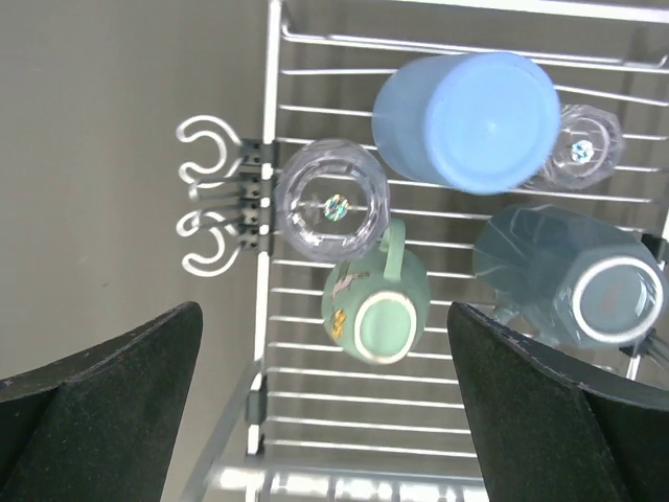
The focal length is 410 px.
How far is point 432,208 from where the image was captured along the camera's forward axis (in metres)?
0.361

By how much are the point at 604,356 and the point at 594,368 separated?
36.2 centimetres

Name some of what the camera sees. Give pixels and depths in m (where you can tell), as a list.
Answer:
- blue tumbler (467, 120): 0.178 m
- smaller clear tumbler (581, 146)
- dark teal mug (570, 288): 0.216 m

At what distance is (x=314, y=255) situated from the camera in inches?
9.23

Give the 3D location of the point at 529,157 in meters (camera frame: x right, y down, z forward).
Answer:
(0.088, -0.044, 0.184)

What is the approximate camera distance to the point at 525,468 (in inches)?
3.59

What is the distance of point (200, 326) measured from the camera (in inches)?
5.85

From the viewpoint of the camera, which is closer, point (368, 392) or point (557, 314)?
point (557, 314)

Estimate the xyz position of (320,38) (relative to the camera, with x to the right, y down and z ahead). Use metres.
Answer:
(-0.011, -0.174, 0.328)

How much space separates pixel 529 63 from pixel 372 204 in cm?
10.2

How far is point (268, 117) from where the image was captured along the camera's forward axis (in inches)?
10.99

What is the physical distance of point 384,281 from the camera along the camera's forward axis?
27.7 cm

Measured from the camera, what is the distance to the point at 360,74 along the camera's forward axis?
1.106 ft

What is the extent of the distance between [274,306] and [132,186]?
16.4cm

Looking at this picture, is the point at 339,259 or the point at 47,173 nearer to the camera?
the point at 339,259

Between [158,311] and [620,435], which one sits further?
[158,311]

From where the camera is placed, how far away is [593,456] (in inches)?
2.66

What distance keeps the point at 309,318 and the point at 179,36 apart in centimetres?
26.4
